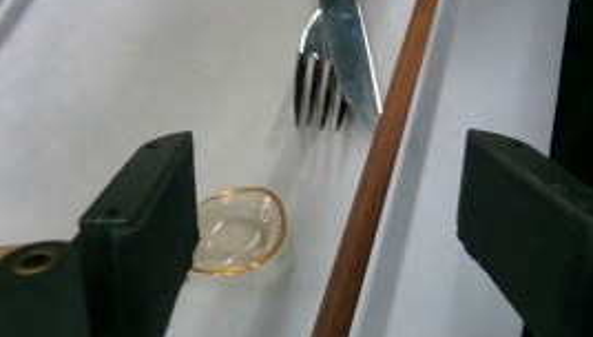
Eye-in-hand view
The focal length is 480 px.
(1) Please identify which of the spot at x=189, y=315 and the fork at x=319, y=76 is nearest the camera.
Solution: The spot at x=189, y=315.
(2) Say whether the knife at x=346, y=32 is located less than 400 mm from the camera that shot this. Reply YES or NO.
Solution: YES.
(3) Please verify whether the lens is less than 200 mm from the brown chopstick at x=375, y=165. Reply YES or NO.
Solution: YES.
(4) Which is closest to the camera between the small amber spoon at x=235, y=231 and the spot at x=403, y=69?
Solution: The spot at x=403, y=69.
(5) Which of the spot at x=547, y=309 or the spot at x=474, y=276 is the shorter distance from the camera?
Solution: The spot at x=547, y=309.
